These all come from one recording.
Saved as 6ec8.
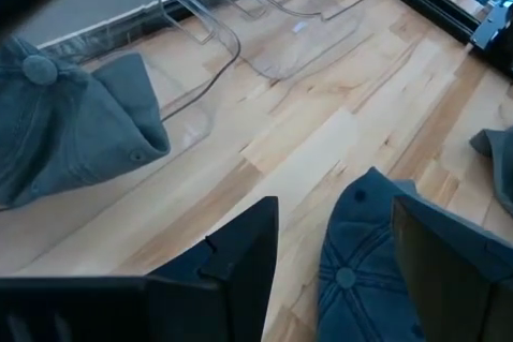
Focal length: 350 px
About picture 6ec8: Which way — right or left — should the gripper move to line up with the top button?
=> Left.
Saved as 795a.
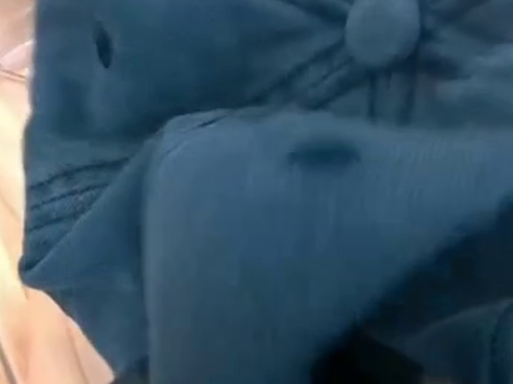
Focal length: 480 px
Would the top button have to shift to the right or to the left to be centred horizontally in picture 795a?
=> Left.
